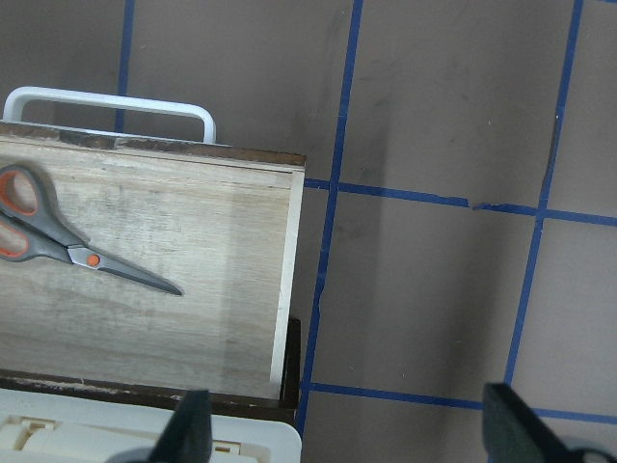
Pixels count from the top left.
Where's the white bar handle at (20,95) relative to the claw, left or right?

left

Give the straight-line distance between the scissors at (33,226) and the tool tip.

around 34.8 cm

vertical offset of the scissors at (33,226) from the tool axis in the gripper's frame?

up: 4.2 cm

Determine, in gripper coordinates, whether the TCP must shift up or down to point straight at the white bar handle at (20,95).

up

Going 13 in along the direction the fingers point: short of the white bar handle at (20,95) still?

no

